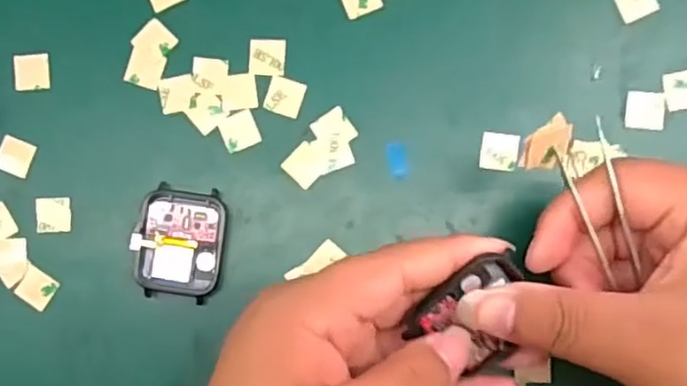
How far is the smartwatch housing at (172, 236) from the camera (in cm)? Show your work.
Edge pixels: (163, 182), (163, 293)
True size ≈ 4.8 cm
Apparent size = 293 − 182 = 111 px
Focal length ≈ 670 px
Depth = focal length × true size ÷ apparent size = 670 × 4.8 ÷ 111 = 29.0 cm
